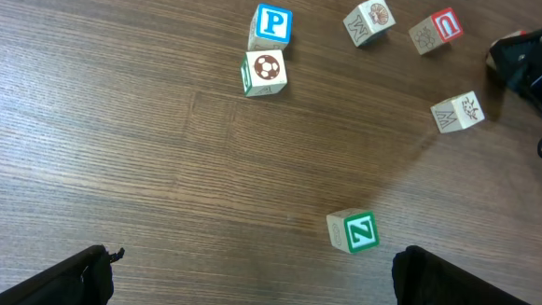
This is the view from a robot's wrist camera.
left or right to line up w/ the arch-letter cube at (272,18)?

I'd say right.

how far do I still have to push forward to be even with the arch-letter cube at (272,18)
Give it in cm.

Roughly 20.6 cm.

